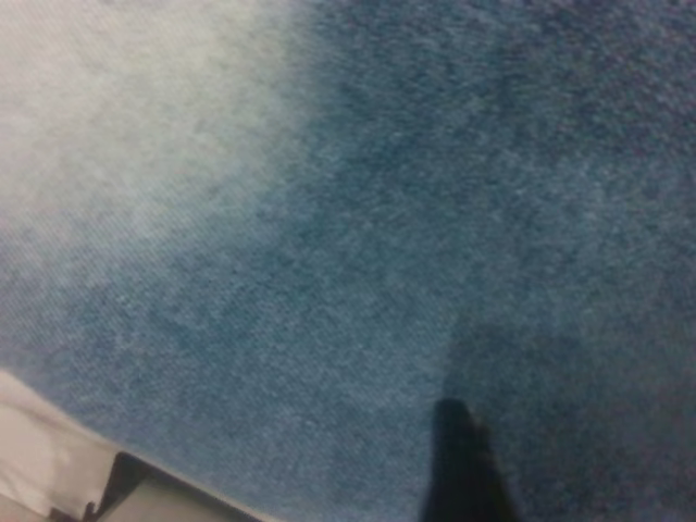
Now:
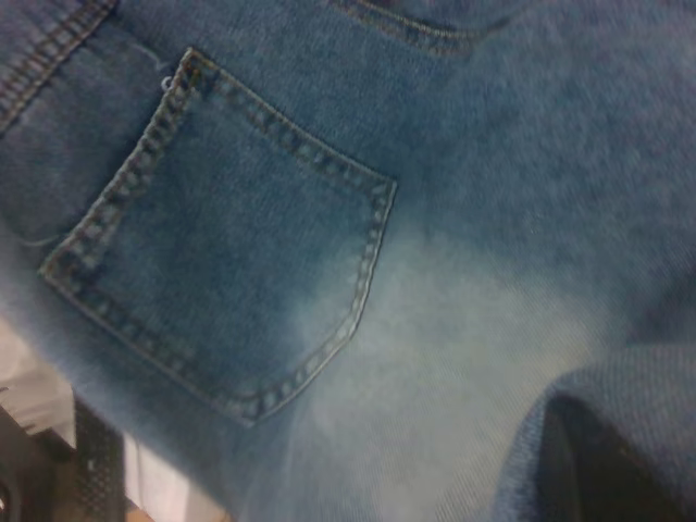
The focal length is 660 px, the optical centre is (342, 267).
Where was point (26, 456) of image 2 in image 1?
out of view
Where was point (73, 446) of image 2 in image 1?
out of view
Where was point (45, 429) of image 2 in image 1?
out of view
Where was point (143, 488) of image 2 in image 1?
out of view
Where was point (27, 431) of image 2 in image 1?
out of view
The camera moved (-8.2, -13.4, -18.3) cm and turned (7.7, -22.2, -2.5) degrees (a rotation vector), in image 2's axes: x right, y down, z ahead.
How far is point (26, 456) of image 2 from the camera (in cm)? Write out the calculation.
Match in image 1: out of view, so can't triangulate
Depth ≈ 113.5 cm
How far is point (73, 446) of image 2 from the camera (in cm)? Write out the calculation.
Match in image 1: out of view, so can't triangulate
Depth ≈ 119.7 cm
